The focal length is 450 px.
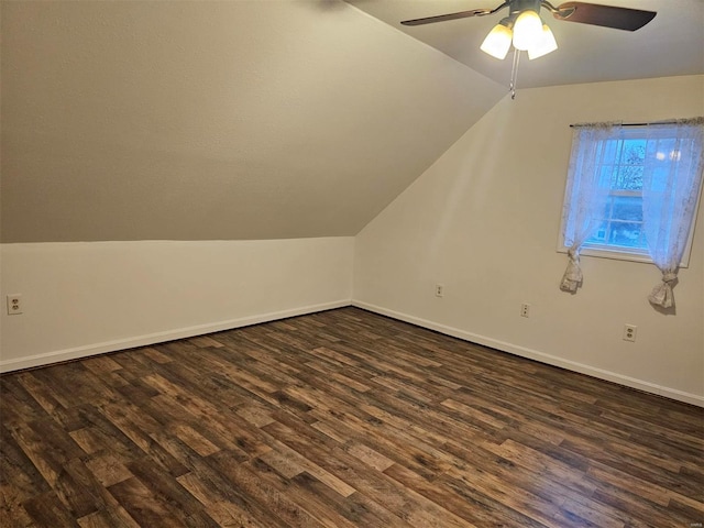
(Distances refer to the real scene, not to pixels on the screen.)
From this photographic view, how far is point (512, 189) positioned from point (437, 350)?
151 cm

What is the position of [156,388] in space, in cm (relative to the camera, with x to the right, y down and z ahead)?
(-122, 78, 280)

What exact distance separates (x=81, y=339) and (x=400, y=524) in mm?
2581

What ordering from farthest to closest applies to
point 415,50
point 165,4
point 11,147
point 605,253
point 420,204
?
point 420,204, point 605,253, point 415,50, point 11,147, point 165,4

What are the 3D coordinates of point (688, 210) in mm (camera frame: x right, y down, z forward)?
(2215, -352, 2949)

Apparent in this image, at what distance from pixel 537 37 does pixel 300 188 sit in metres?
2.29

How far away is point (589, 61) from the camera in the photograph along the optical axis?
281 cm

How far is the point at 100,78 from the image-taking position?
2.04 meters

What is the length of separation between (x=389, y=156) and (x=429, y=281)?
4.29ft

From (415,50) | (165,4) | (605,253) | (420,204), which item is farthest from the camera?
(420,204)

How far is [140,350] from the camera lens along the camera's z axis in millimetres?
3410

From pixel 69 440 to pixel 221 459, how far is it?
2.51ft

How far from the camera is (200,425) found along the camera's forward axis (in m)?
2.42

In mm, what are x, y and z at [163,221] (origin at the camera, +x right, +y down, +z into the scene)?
(-1382, -310, 3279)

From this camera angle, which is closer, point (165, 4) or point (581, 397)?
point (165, 4)

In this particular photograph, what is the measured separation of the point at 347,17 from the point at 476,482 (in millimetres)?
2353

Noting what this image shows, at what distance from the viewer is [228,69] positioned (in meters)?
2.28

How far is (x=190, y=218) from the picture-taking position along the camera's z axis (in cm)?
339

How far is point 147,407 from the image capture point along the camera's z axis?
101 inches

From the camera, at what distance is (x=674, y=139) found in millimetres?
2977

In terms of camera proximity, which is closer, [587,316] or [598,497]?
[598,497]

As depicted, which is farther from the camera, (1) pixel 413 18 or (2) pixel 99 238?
(2) pixel 99 238

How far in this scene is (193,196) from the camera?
10.4ft
